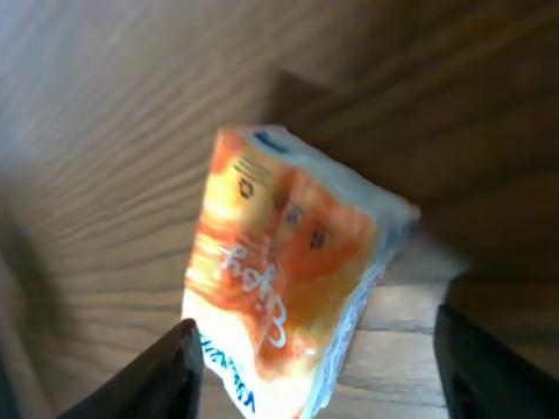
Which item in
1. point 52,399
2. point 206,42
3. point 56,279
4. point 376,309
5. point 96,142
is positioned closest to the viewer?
point 376,309

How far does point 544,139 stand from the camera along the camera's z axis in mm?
73

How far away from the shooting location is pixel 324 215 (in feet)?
0.25

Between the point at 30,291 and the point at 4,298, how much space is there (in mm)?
75

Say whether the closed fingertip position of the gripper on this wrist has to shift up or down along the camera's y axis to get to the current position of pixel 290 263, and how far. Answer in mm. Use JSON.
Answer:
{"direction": "up", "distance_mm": 23}

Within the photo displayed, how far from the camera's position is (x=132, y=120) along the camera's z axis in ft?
0.54

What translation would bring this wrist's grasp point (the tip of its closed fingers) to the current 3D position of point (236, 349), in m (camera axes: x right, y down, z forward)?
(-0.018, 0.003, 0.006)

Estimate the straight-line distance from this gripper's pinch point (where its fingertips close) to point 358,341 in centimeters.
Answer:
2.7

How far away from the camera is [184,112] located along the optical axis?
143mm

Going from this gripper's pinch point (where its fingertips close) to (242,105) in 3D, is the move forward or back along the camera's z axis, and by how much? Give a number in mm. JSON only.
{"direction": "forward", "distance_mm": 29}

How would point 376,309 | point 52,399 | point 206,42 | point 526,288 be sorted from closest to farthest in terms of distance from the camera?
point 526,288
point 376,309
point 206,42
point 52,399

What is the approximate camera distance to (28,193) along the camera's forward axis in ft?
0.85

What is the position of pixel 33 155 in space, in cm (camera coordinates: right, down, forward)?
(-14.9, -3.3, 24.0)

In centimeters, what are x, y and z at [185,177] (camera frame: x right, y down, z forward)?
(-3.6, -1.3, 15.1)

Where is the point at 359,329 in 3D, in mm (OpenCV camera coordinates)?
(24, 36, 113)

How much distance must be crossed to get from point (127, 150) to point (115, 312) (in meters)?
0.10

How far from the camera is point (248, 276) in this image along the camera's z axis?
9.6 cm

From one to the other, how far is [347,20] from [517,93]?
0.04 m

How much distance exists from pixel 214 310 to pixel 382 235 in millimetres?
54

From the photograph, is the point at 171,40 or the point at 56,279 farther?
the point at 56,279

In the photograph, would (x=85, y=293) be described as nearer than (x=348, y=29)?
No

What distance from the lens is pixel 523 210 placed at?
3.08 inches

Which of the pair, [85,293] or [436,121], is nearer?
[436,121]

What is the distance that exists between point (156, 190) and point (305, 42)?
0.09 m

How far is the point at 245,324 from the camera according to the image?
98 millimetres

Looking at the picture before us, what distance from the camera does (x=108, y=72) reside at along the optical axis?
170 millimetres

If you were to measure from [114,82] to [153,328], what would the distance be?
11.7cm
